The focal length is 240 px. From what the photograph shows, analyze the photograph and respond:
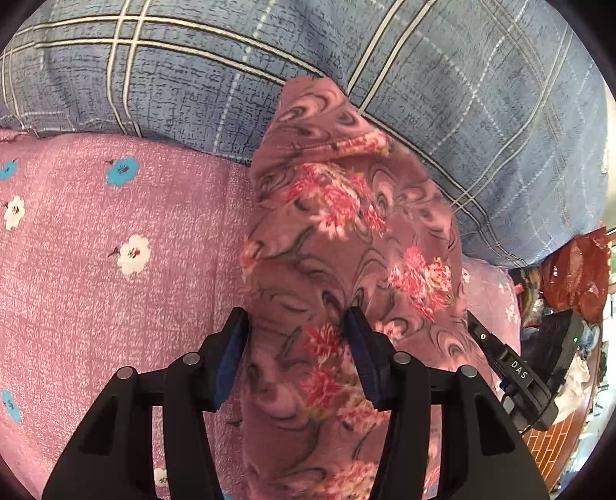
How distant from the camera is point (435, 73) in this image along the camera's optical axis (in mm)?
92

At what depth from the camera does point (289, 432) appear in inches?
3.26

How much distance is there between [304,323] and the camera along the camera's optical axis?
0.099 meters

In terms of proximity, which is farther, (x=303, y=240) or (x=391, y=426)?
(x=303, y=240)

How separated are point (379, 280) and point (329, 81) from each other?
0.375ft

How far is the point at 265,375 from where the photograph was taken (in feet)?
0.303

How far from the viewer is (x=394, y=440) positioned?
42mm

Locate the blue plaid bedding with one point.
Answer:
(462, 96)

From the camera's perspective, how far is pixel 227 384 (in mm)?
71

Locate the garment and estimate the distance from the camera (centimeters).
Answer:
(339, 246), 11.0 centimeters

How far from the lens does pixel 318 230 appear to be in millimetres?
108

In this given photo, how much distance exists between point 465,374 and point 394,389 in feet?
0.089

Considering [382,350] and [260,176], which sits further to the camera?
[260,176]

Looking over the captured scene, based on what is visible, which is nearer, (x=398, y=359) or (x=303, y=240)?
(x=398, y=359)

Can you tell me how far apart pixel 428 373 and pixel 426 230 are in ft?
0.389

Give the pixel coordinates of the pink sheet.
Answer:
(116, 269)

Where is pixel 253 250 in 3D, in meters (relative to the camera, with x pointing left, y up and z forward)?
(0.020, 0.001, 0.107)

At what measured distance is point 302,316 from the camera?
0.099 m

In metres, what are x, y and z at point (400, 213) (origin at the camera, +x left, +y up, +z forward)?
(-0.067, 0.026, 0.145)

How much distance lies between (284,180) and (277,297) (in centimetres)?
5.8
